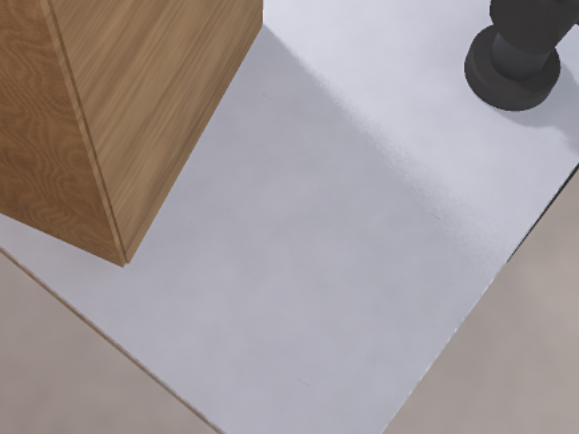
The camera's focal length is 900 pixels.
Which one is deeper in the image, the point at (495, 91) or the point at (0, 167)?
The point at (495, 91) is farther.

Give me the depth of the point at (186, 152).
1.007 m.

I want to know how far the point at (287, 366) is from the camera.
About 0.934 m.

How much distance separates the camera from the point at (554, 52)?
Around 1.072 m.

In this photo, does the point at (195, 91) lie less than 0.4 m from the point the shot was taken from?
No.

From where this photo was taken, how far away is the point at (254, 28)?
1.071 m or so.

